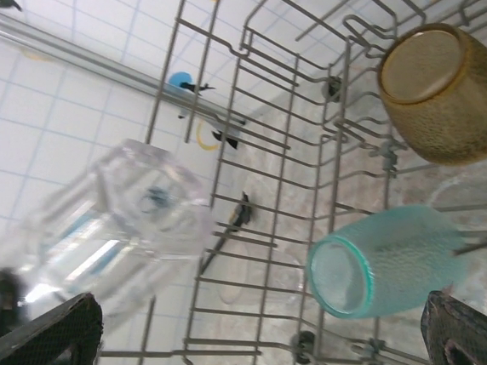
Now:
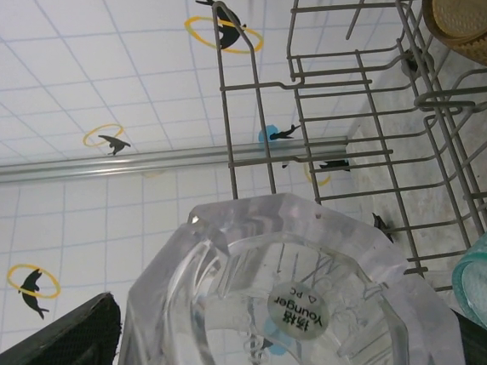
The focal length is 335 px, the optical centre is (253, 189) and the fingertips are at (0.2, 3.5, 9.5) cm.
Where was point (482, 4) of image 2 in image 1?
[412, 83]
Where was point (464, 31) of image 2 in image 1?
[396, 93]
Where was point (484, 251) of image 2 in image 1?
[340, 237]
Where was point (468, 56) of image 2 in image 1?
[388, 110]
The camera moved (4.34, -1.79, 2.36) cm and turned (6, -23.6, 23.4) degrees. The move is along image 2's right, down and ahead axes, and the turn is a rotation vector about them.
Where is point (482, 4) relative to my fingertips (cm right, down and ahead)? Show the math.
In image 1: (412, 83)
Lens distortion: small
Corrected for the turn = (412, 83) rotated by (-6, 23.6, -23.4) degrees = (544, -7)
Shift in x = 544 - 482 = 62 px
Pixels from centre = 544 - 253 = 291 px
Depth = (focal length * move right - pixels from centre * move ahead) / shift = (335 * 4.34 - 291 * 2.36) / 62 = (1453.9 - 686.76) / 62 = 767.14 / 62 = 12.4 cm
Right of the camera = (x - centre x) * depth / focal length = (482 - 253) * 12.4 / 335 = 8.5 cm
Down from the camera = (y - centre y) * depth / focal length = (4 - 189) * 12.4 / 335 = -6.8 cm
From the fingertips = (right, down, depth) - fingertips = (8.5, -6.8, 12.4) - (0.2, 3.5, 9.5) = (8.3, -10.3, 2.9) cm
Between the fingers? no
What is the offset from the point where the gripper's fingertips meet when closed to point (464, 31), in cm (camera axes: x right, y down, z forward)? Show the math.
In image 1: (396, 93)
Lens distortion: small
Corrected for the turn = (396, 93) rotated by (-6, 23.6, -23.4) degrees = (528, 15)
Shift in x = 528 - 464 = 64 px
Pixels from centre = 528 - 253 = 275 px
Depth = (focal length * move right - pixels from centre * move ahead) / shift = (335 * 4.34 - 275 * 2.36) / 64 = (1453.9 - 649) / 64 = 804.9 / 64 = 12.6 cm
Right of the camera ~ 8.1 cm
Down from the camera ~ -6.0 cm
From the fingertips = (right, down, depth) - fingertips = (8.1, -6.0, 12.6) - (0.2, 3.5, 9.5) = (7.9, -9.5, 3.1) cm
Between the fingers? no
